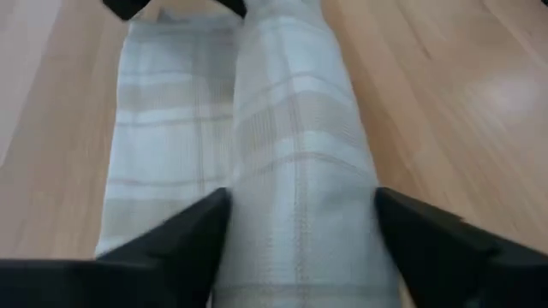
From where the picture was taken, the surface at (198, 167) is about 17 centimetres away.
The surface at (475, 147) sits 17 centimetres from the camera.
For the surface at (12, 91) versus the roll at (300, 154), closer to the camera is the roll at (300, 154).
The estimated depth of the surface at (91, 254) from the camera is 15 centimetres.
A straight line from the surface at (516, 62) to the roll at (300, 154) would be 22 centimetres long.
The camera sees the surface at (516, 62) at a depth of 21 centimetres.
